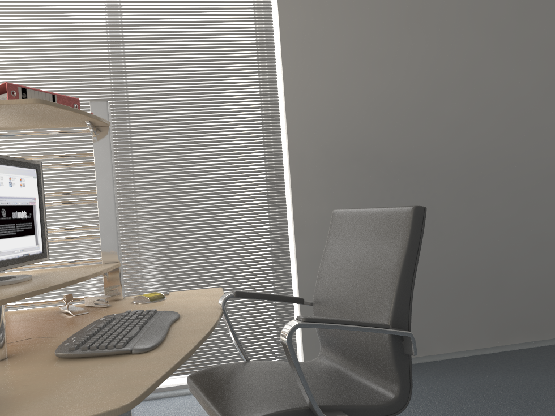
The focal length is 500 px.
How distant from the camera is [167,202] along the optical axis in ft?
9.98

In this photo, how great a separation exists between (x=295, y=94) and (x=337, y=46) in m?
0.41

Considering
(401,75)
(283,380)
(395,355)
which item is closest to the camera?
(395,355)

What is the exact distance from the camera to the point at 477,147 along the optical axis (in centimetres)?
333

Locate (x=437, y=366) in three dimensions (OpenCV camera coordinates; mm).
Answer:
(999, 990, 3129)

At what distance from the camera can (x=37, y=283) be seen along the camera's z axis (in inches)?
61.9

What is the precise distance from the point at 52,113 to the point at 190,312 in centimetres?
85

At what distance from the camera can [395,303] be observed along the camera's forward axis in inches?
56.8

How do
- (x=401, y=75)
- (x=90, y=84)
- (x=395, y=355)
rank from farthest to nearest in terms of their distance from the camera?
1. (x=401, y=75)
2. (x=90, y=84)
3. (x=395, y=355)

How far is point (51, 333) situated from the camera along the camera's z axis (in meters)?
1.56

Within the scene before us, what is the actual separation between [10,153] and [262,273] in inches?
64.2

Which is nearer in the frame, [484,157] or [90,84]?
[90,84]

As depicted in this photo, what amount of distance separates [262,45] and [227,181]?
89 centimetres

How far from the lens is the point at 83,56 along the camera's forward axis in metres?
2.97

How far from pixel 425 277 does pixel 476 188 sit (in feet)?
2.26

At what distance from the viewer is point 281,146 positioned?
10.4 ft

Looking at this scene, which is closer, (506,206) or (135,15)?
(135,15)

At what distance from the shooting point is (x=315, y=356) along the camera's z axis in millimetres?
3127

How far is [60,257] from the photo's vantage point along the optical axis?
9.64ft

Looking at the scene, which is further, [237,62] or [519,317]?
[519,317]

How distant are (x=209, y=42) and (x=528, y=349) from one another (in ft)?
9.41

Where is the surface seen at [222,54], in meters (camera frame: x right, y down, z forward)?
(-0.34, -0.95, 3.11)

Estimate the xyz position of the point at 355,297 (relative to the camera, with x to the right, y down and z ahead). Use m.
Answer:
(0.25, 0.29, 1.62)
